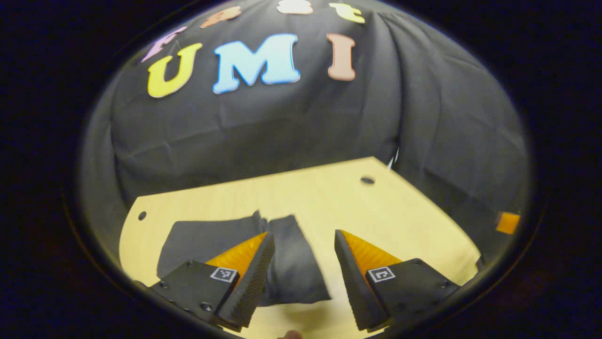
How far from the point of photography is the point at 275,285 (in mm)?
216

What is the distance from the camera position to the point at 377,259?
7.8cm

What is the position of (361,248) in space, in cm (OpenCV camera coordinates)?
(4.8, 6.8, 9.8)

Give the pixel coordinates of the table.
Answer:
(329,197)

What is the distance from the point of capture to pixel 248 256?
0.091 m

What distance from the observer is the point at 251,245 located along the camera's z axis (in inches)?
4.33

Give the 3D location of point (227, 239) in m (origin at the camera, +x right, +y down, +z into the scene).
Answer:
(-0.188, 0.197, 0.320)

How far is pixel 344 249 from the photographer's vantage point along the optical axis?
99mm

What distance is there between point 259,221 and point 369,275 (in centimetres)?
36.8

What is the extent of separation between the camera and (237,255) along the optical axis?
9.1 centimetres

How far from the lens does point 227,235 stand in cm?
33.2

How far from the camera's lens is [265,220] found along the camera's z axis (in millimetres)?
395
